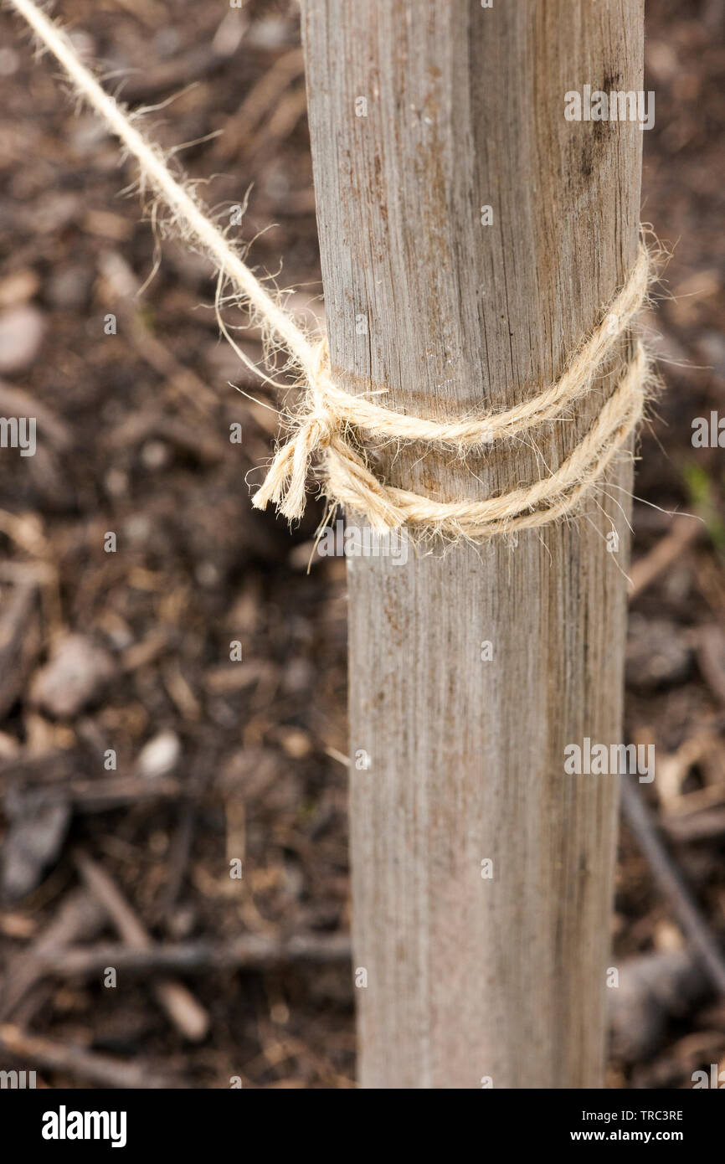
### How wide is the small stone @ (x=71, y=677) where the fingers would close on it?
0.015 m

